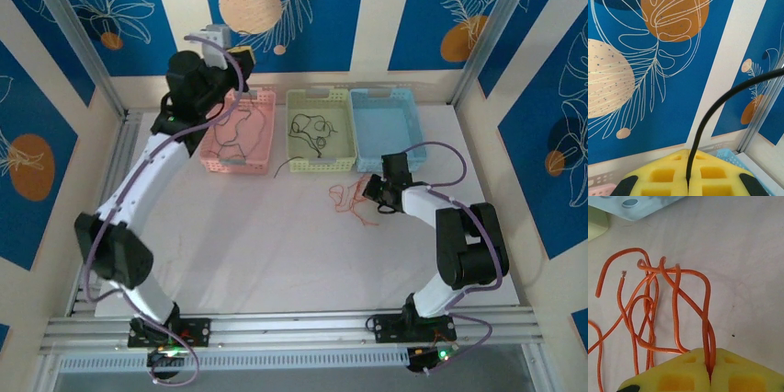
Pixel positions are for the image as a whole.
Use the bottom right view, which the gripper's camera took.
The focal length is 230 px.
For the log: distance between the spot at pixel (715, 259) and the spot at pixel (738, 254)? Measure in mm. 13 mm
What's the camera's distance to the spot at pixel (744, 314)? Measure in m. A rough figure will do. That's 0.12 m.
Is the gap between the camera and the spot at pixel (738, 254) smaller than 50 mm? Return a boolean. false
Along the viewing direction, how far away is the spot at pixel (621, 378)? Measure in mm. Close to 152 mm.
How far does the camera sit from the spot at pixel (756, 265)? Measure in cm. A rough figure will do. 11 cm, roughly.
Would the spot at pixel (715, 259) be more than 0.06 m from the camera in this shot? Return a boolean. true
